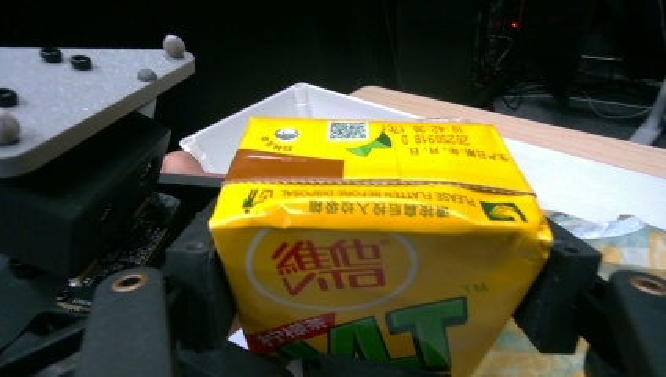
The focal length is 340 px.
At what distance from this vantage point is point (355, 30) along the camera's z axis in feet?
4.694

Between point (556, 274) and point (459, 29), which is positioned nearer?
point (556, 274)

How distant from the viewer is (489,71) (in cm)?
175.5

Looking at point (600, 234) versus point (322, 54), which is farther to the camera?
point (322, 54)

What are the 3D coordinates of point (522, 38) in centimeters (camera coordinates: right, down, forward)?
(98.2, -77.4, 175.3)

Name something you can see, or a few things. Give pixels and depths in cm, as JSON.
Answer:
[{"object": "yellow drink carton", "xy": [377, 259], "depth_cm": 6.6}]

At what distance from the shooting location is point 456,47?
146.3 centimetres

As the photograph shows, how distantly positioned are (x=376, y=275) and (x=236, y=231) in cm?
2.9

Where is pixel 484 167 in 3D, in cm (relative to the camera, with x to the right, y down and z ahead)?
(3.3, -0.4, 7.4)

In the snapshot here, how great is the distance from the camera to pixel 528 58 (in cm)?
176.5

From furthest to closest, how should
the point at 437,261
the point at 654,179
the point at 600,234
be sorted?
the point at 654,179
the point at 600,234
the point at 437,261

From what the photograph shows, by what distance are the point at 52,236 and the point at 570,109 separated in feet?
6.426

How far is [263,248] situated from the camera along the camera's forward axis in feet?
0.215

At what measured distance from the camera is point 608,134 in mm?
1403

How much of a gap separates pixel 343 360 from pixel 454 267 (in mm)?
39

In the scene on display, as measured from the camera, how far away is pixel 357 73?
154.8cm

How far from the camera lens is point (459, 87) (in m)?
1.567

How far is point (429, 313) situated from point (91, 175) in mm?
81
